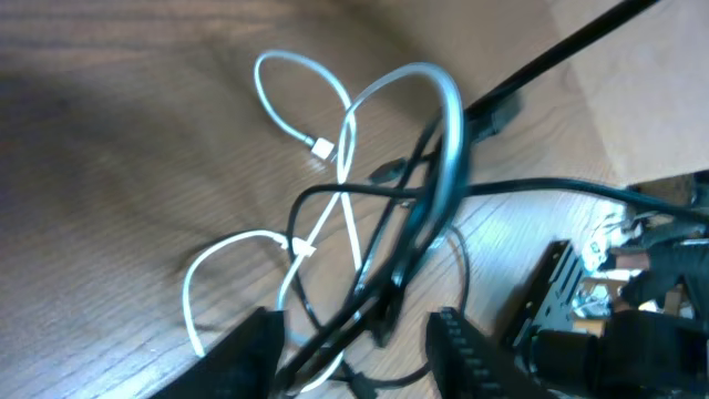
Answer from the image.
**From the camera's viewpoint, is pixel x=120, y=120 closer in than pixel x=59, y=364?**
No.

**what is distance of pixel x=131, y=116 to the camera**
Roughly 21.8 centimeters.

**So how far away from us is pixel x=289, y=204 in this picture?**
Roughly 27.4 centimeters.

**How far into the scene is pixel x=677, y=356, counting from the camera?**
Roughly 27.7 centimeters.

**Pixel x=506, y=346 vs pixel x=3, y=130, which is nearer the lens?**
Pixel x=3, y=130.

